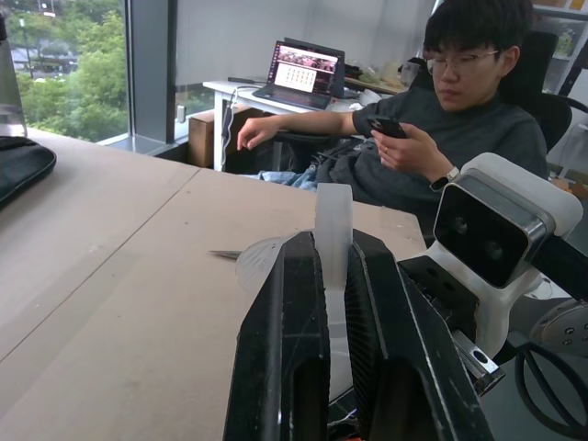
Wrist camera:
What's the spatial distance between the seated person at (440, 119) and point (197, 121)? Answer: Somewhere around 0.785 meters.
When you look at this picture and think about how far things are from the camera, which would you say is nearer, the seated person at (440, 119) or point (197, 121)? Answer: Pretty sure it's the seated person at (440, 119).
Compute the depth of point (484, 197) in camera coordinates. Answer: Maybe 0.142 meters.
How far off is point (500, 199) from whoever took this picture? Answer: It's about 0.139 meters away.
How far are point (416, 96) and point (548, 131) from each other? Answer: Somewhere around 0.347 meters.
